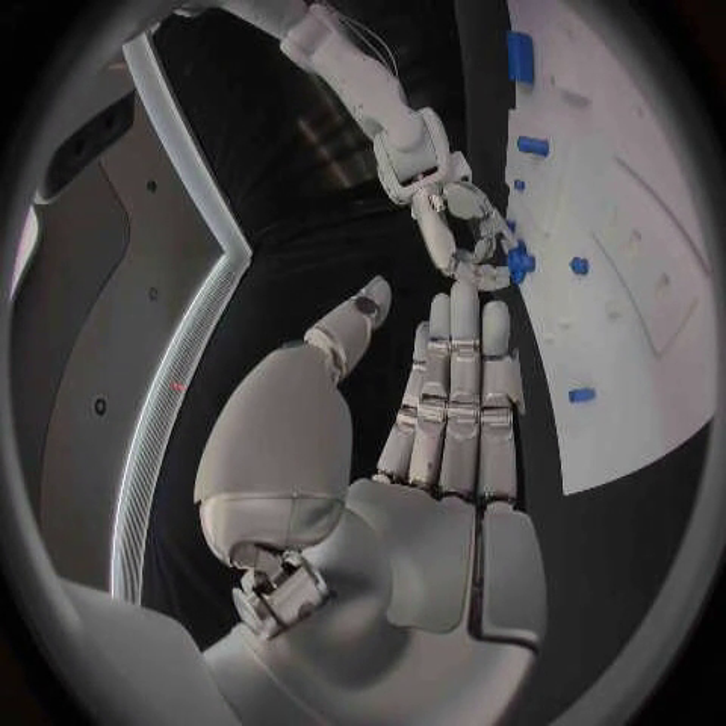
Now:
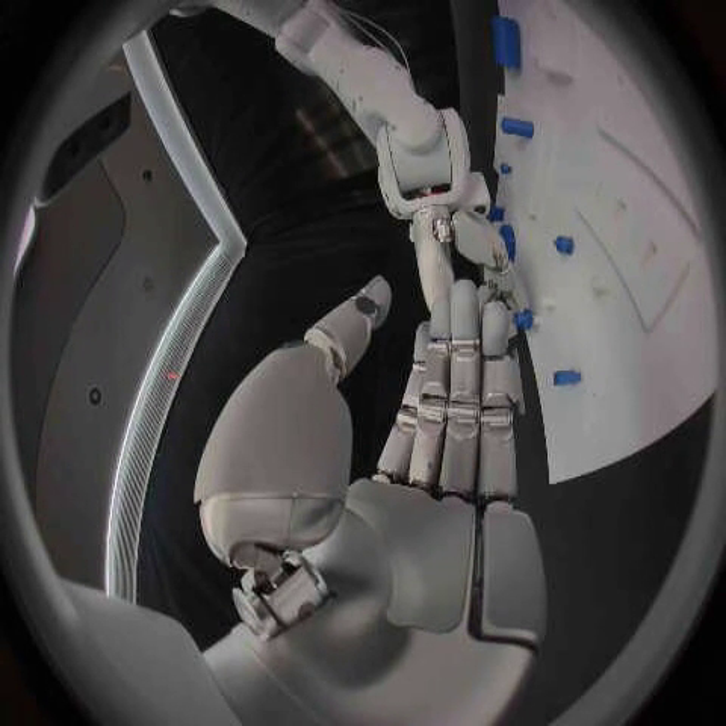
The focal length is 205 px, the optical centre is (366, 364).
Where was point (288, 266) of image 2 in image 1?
[293, 277]
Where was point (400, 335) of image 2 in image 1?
[407, 345]
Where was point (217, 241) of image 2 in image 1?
[221, 250]
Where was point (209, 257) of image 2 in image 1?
[213, 268]
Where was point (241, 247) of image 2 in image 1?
[245, 257]
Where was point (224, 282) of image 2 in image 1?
[229, 293]
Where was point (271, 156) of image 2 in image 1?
[275, 166]
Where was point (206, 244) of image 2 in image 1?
[210, 253]
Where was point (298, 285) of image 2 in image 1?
[304, 295]
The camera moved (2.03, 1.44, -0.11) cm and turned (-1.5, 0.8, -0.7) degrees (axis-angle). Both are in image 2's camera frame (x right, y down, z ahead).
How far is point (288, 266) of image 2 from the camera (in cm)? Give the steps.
Match in image 1: (293, 277)
Lens distortion: too large to triangulate
Estimated depth ≈ 117.4 cm
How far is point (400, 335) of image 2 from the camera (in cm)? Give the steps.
Match in image 1: (407, 345)
Lens distortion: small
Corrected for the turn = (407, 345) rotated by (1.5, -0.8, 0.7) degrees = (404, 340)
Disparity in y = 340 - 335 = 5 px, too small to triangulate
Estimated depth ≈ 78.7 cm
